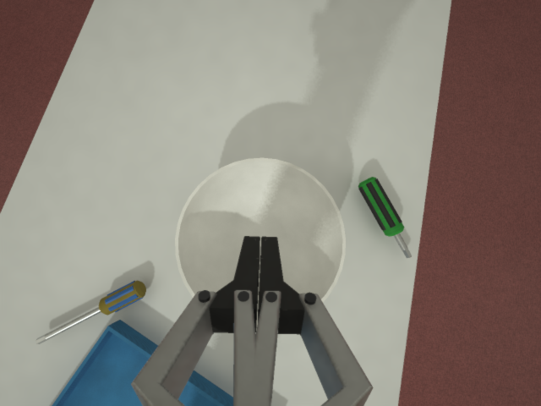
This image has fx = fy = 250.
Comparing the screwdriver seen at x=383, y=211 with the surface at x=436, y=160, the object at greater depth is the surface at x=436, y=160.
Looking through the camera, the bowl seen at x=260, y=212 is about 30.5 centimetres away.
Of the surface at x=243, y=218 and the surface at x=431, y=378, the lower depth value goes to the surface at x=243, y=218.
